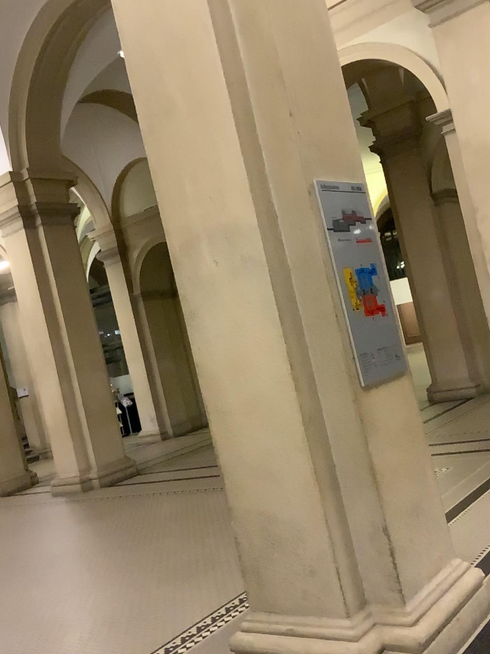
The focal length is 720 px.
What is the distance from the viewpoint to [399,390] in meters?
3.14

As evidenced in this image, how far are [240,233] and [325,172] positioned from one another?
484mm

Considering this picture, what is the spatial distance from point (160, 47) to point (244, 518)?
2.11 metres

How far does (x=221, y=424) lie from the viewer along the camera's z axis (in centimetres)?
322

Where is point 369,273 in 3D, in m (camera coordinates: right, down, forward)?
(0.56, -0.24, 3.19)

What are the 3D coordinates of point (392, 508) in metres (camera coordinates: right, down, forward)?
(0.61, 0.76, 2.97)

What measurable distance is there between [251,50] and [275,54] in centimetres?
10

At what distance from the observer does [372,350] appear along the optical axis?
10.2 feet

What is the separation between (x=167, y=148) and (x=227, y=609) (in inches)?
100

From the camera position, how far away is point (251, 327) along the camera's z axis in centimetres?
304

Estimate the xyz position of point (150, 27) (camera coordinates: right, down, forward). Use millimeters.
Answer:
(-417, -1321, 3184)

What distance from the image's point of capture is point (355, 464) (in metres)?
2.96

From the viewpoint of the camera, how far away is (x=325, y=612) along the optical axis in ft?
9.82

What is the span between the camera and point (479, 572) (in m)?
3.61

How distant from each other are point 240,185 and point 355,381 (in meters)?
0.95

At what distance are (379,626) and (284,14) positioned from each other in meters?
2.62

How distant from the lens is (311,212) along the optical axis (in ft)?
10.0

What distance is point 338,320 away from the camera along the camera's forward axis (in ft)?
9.88
